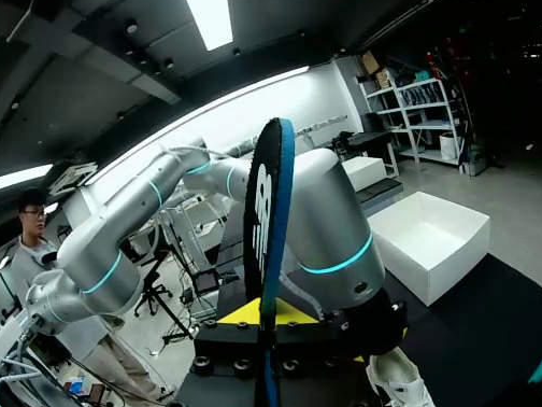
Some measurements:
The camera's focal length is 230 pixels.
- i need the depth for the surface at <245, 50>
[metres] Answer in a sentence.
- From where the picture was taken, the surface at <245, 50> is about 3.978 metres away.
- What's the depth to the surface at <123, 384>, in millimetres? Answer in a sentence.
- From the viewpoint of this photo, the surface at <123, 384> is 784 millimetres away.
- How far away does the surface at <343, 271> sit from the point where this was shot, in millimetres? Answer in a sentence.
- Relative to the camera, the surface at <343, 271> sits at a depth of 234 millimetres.
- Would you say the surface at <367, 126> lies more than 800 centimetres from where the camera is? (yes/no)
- no
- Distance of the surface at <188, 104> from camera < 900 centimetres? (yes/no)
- yes
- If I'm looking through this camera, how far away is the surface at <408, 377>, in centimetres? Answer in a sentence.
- In this image, the depth of the surface at <408, 377> is roughly 27.6 centimetres.
